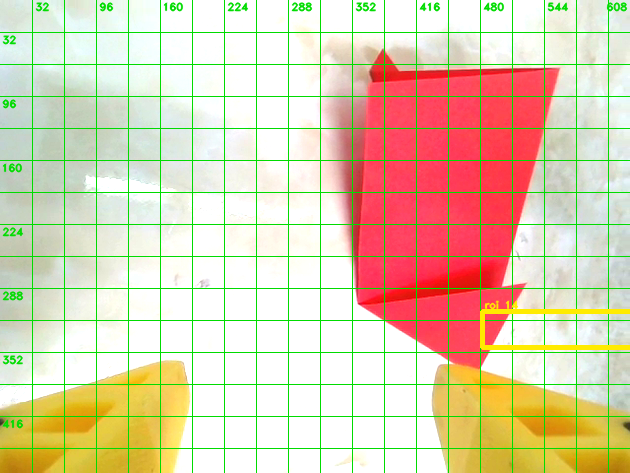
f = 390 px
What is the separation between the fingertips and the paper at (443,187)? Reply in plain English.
Straight-line range from the fingertips to the paper at (443,187): 10.8 cm.
